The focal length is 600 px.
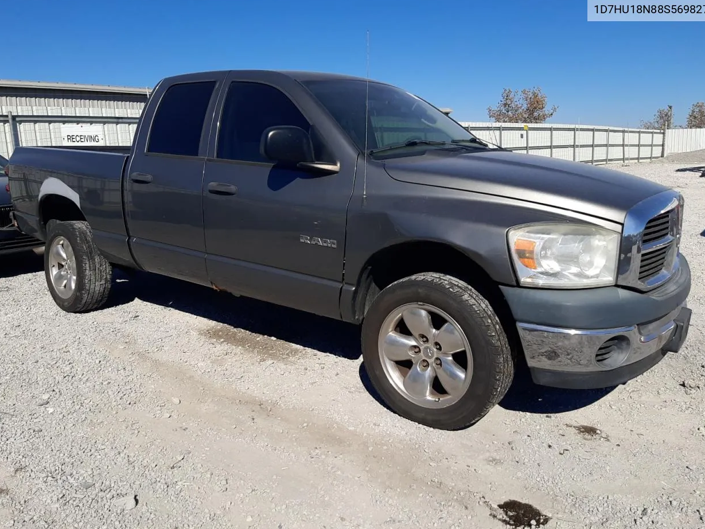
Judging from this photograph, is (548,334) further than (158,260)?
No

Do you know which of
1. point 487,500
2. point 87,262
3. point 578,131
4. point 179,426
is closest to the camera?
point 487,500

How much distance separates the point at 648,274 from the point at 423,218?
118 centimetres

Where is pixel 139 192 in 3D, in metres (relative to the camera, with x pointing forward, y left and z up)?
(4.60, 1.64, 0.55)

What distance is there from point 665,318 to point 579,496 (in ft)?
3.39

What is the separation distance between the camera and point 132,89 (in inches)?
801

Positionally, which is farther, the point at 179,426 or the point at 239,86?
the point at 239,86

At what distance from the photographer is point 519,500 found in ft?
8.93

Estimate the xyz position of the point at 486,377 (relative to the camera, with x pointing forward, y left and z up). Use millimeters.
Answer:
(3018, -677, -574)

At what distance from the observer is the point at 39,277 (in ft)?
22.8

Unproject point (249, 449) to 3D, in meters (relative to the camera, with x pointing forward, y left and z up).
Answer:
(3.17, 0.55, -0.98)

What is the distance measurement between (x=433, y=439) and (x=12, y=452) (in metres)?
2.24

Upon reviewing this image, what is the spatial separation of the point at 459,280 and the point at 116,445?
2.04m

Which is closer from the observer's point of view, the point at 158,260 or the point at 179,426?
the point at 179,426

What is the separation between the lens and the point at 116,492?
2.79 m

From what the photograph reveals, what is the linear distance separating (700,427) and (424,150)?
2.26 m

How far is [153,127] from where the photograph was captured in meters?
4.71

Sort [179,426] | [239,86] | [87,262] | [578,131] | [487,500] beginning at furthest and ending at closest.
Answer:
[578,131] > [87,262] > [239,86] > [179,426] > [487,500]

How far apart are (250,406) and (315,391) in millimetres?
440

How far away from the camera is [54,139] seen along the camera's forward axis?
13.5m

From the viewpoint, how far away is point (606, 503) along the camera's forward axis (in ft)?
8.79

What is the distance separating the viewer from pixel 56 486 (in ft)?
9.30

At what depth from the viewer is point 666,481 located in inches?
112
